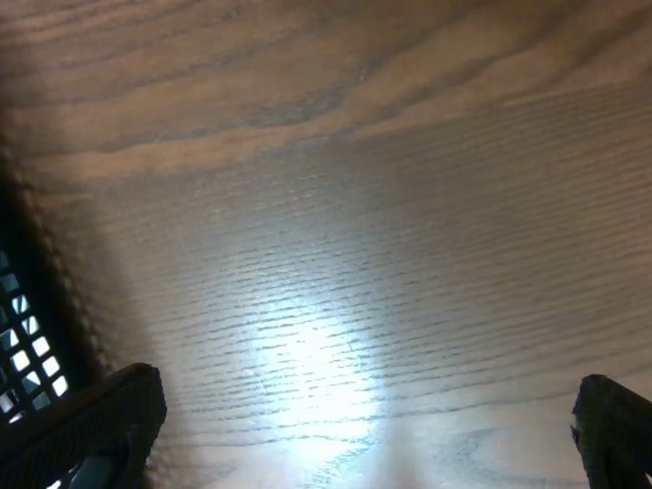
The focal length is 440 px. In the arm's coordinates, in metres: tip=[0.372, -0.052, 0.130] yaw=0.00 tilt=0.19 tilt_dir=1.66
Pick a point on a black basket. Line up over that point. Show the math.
Black basket: pixel (11, 359)
Spot straight below the gripper: (371, 245)
Error right in the picture ≈ -0.179 m
Error up in the picture ≈ -0.053 m
Picture right, in the arm's axes = (cos(yaw), sin(yaw)) = (cos(0.00), sin(0.00)) = (1.000, 0.000)
Picture up, in the arm's axes = (-sin(yaw), cos(yaw)) = (0.000, 1.000)
Move = error right × picture right + error up × picture up = -0.179 × (1.000, 0.000) + (-0.053) × (0.000, 1.000) = (-0.179, -0.053) m
Goal = tip + move = (0.372, -0.052) + (-0.179, -0.053) = (0.193, -0.105) m
Length of the move = √((-0.179)² + (-0.053)²) = 0.187 m
Lined up before the move (within 0.02 m)? 0.187 ≥ 0.02, so no
